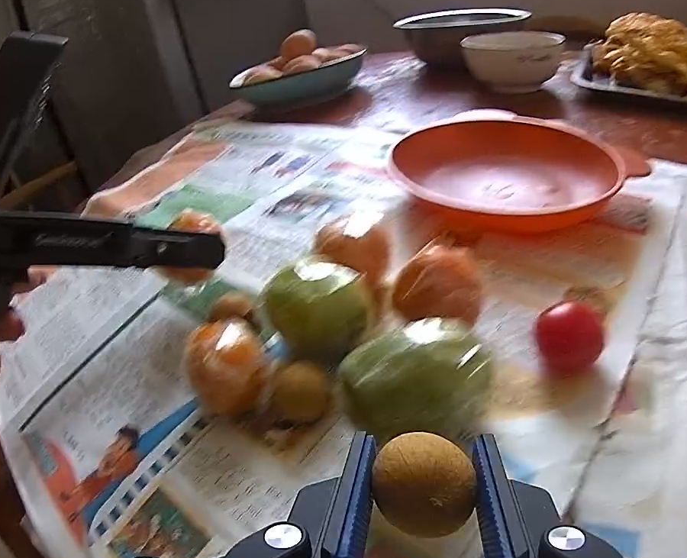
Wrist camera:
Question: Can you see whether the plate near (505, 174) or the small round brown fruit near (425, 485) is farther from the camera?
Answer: The plate

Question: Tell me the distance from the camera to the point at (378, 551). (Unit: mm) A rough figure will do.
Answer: About 132 millimeters

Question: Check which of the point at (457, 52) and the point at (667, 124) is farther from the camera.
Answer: The point at (457, 52)

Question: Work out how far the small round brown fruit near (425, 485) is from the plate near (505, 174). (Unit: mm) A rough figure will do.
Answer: About 255 millimeters

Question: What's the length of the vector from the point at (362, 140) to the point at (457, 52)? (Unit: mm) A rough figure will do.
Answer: About 256 millimeters

